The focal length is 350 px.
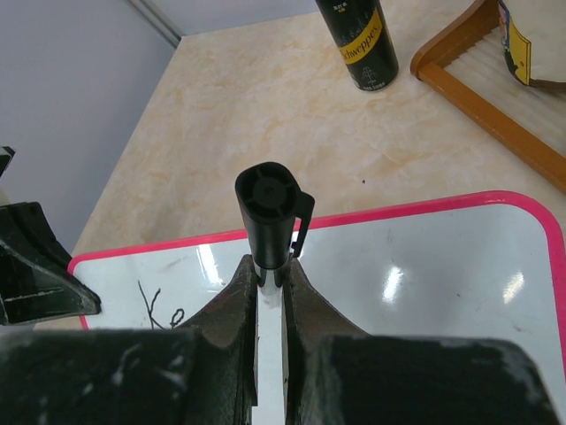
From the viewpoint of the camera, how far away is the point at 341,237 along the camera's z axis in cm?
19.9

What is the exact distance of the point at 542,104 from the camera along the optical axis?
323mm

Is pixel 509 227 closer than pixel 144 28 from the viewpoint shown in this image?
Yes

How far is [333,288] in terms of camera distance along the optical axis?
20.1cm

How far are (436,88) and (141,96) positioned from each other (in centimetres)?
64.6

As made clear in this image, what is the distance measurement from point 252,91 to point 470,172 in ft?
1.190

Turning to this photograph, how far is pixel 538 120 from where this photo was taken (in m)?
0.320

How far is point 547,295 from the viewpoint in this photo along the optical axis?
0.515ft

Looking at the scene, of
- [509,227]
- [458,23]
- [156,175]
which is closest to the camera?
[509,227]

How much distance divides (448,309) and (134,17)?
2.726 ft

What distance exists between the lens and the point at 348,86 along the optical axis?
0.463 metres

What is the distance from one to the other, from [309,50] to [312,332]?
1.761 ft

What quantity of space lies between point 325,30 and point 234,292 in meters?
0.533

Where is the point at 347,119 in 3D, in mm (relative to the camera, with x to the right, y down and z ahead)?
(82, -122, 443)

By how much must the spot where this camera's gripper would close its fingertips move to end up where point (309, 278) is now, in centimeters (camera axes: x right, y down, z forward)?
(2.0, 1.7, 5.8)

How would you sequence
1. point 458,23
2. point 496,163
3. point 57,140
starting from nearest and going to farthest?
point 496,163 < point 458,23 < point 57,140

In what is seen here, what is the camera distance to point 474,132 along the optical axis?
1.154 ft

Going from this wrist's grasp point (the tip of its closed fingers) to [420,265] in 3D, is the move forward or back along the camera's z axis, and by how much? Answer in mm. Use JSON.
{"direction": "forward", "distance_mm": 32}

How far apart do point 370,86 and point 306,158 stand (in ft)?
0.389

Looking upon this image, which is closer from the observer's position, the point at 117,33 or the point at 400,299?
the point at 400,299

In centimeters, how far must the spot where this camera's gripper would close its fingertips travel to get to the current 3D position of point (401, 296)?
8.1

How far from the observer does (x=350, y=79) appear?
1.528 ft

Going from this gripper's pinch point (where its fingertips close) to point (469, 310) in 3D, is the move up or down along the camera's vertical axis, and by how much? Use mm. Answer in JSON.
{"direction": "down", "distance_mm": 28}

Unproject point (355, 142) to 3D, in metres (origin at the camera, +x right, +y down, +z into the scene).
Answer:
(0.089, -0.090, 0.424)

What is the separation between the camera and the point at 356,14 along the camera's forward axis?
0.335m

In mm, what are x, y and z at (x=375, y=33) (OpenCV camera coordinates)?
(97, -190, 359)
